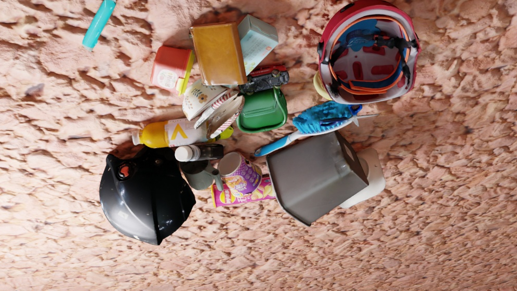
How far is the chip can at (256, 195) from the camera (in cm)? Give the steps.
Edges: (211, 195), (272, 186)
Actual size across the line of sight ≈ 19.0 cm
Size in the image = √((272 − 211)² + (195 − 186)²) = 62 px
Focal length ≈ 480 px
Depth = focal length × actual size / size in the image = 480 × 19.0 / 62 = 147.1 cm
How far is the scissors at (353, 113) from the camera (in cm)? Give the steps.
Edges: (319, 123), (378, 114)
Actual size across the line of sight ≈ 14.9 cm
Size in the image = √((378 − 319)² + (123 − 114)²) = 60 px
Depth = focal length × actual size / size in the image = 480 × 14.9 / 60 = 119.2 cm
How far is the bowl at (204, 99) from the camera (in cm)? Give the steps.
Edges: (188, 119), (225, 87)
Actual size across the line of sight ≈ 11.4 cm
Size in the image = √((225 − 188)² + (119 − 87)²) = 49 px
Depth = focal length × actual size / size in the image = 480 × 11.4 / 49 = 111.7 cm
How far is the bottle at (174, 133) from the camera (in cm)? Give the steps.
Edges: (132, 139), (206, 129)
Actual size across the line of sight ≈ 18.9 cm
Size in the image = √((206 − 132)² + (139 − 129)²) = 75 px
Depth = focal length × actual size / size in the image = 480 × 18.9 / 75 = 121.0 cm
